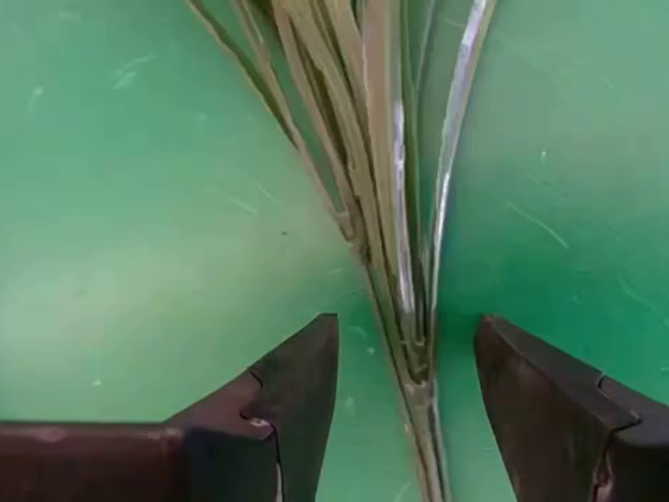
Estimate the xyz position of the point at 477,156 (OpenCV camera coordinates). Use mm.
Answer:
(32, -21, 100)

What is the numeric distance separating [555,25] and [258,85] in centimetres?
6.7

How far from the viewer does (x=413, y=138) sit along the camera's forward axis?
0.101 m

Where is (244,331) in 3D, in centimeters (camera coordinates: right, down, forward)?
(-2.3, 2.1, 11.8)

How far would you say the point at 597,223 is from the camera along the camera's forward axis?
9.5cm

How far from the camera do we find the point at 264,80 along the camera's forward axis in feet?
0.354

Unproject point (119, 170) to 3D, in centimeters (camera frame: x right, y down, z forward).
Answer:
(-5.7, -2.1, 12.3)

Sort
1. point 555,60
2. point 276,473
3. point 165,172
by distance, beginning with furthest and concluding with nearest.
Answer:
point 165,172 > point 555,60 > point 276,473

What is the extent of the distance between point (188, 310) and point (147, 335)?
1.5 cm

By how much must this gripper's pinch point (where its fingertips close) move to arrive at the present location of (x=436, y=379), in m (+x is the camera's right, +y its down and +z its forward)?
(0.010, 0.010, -0.003)

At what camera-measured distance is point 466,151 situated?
0.101 meters

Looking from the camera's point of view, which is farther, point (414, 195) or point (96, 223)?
point (96, 223)

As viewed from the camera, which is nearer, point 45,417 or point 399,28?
point 399,28

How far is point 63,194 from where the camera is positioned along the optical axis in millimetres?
128

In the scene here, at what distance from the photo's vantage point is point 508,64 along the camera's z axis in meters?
0.097

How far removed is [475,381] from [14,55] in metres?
0.146

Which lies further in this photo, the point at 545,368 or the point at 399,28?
the point at 399,28

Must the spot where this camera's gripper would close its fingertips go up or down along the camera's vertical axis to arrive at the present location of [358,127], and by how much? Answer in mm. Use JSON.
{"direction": "up", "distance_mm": 47}

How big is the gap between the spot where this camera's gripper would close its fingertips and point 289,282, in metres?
0.029

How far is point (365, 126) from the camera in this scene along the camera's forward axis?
9.9cm

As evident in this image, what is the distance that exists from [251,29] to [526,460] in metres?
0.105

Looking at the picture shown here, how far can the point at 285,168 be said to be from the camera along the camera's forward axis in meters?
0.111

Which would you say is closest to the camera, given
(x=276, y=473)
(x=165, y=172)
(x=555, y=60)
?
(x=276, y=473)

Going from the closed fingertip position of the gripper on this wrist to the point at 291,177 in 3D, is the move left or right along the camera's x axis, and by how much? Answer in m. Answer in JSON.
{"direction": "left", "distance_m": 0.025}

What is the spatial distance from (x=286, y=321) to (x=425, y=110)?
0.061 metres

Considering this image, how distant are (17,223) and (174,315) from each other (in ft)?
0.182

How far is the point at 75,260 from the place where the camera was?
0.422ft
